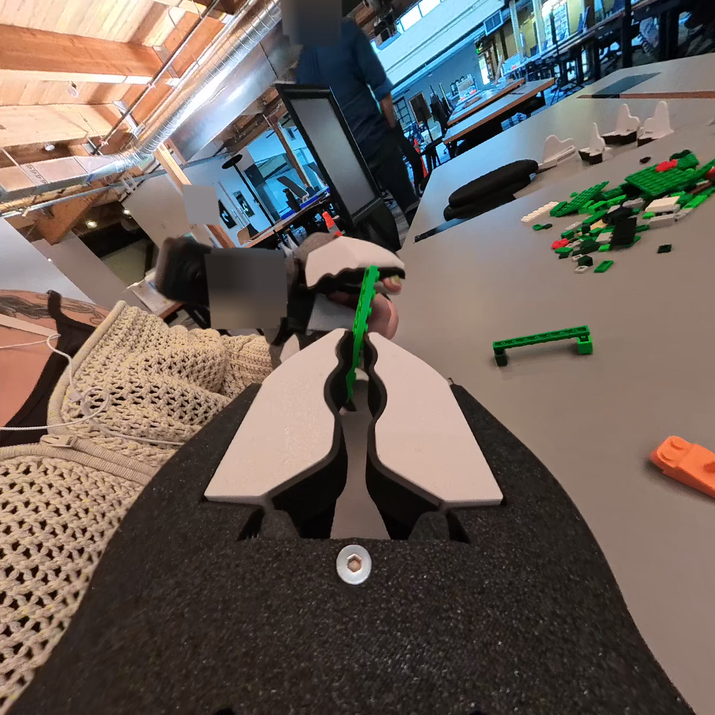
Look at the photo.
[request] Taking 6 inches as the threshold, is point (668,178) beyond it from the camera? Return a boolean.
[reply] true
[request] What's the depth of point (367,60) in this frame?
[reply] ~72.7 inches
[request] Point (425,195) or point (653,318), which one's closer?
[reply] point (653,318)
[request] Let me know the depth of point (60,578).
[reply] ~7.2 inches
[request] What is the depth separation between point (18,488) and point (37,183), the farther of the two?
[reply] ~136.6 inches
[request] How much distance lies between point (60,578) and point (37,183), point to point?
[reply] ~219.7 inches
[request] Point (668,178) is how far from point (425,195)?
[reply] ~35.1 inches
